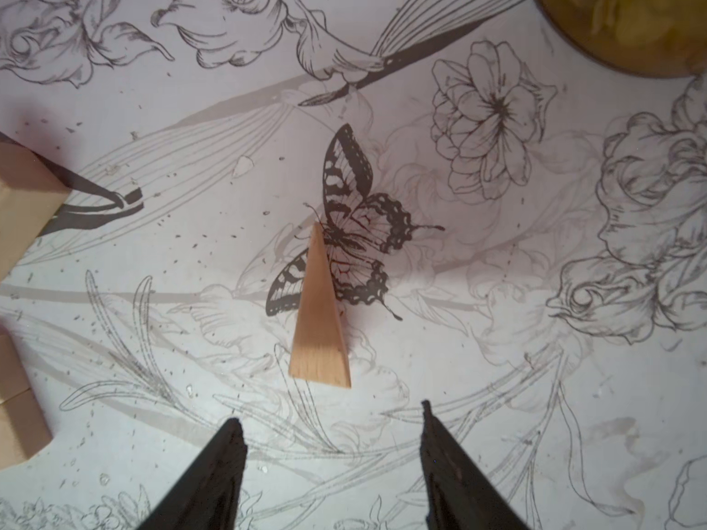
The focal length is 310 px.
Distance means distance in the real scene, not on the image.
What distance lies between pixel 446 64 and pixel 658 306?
0.149 m

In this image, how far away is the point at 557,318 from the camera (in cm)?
16.0

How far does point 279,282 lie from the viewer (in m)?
0.150

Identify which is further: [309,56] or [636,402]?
[636,402]

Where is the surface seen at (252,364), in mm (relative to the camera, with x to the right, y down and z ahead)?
(-52, 48, 155)

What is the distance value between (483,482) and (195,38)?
185 mm

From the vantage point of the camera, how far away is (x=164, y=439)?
0.518ft

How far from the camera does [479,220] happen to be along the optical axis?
151 mm

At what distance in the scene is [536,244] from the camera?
0.506 feet

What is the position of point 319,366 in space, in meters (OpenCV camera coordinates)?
(-0.014, 0.038, 0.125)

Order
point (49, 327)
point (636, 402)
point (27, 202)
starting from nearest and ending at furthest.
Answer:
point (27, 202), point (49, 327), point (636, 402)

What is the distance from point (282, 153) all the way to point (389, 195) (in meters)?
0.054

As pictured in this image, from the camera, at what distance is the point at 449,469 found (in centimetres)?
7.6

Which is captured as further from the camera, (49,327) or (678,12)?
(49,327)

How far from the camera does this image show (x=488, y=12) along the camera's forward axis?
0.459 feet

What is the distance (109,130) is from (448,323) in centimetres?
18.5

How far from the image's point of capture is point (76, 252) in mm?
143

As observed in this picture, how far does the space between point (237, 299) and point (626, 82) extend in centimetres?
20.3

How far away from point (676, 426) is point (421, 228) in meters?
0.162

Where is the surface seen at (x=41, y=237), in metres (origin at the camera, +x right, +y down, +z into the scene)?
(-0.155, -0.013, 0.141)

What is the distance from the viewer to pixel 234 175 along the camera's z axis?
143mm

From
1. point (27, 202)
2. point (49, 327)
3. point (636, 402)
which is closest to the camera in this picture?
point (27, 202)
